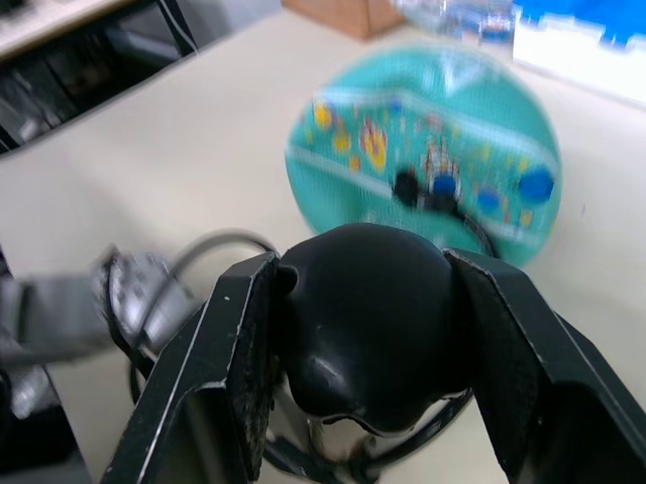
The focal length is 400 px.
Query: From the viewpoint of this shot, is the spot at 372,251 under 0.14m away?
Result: yes
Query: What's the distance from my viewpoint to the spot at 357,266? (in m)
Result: It's about 0.083m away.
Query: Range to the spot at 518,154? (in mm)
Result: 216mm or so.
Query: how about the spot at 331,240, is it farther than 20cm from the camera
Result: no
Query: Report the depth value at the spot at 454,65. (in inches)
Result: About 8.7in from the camera.
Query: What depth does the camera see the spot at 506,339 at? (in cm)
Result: 6.5cm.
